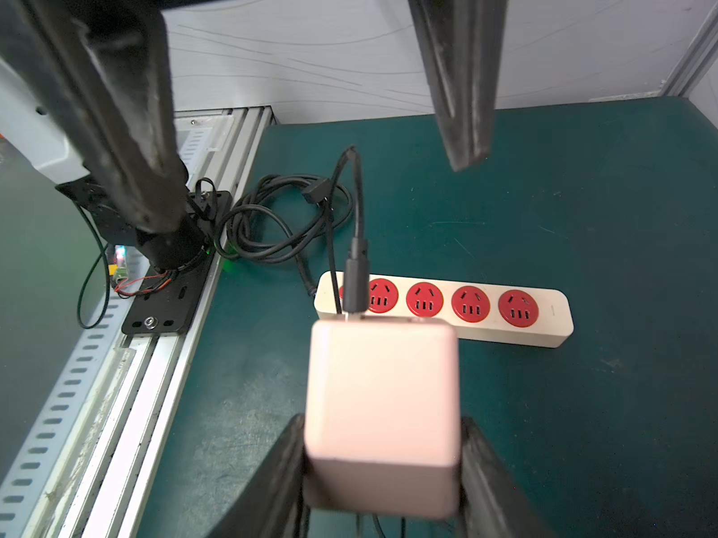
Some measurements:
**Question:** I need the depth offset of the surface at column 68, row 274 relative to the surface at column 173, row 509, please.
A: 0.142 m
B: 0.245 m
C: 0.082 m
D: 0.048 m
**Answer:** A

**Question:** What's the camera depth reading for the surface at column 600, row 329?
A: 0.553 m
B: 0.310 m
**Answer:** B

**Question:** What's the as-the-crow-flies distance from the surface at column 650, row 167 to the surface at column 470, row 305?
A: 0.400 m
B: 0.719 m
C: 1.293 m
D: 0.223 m
**Answer:** A

**Question:** I wonder if the surface at column 650, row 167 is further away from the camera than the surface at column 470, row 305.
A: Yes
B: No
**Answer:** A

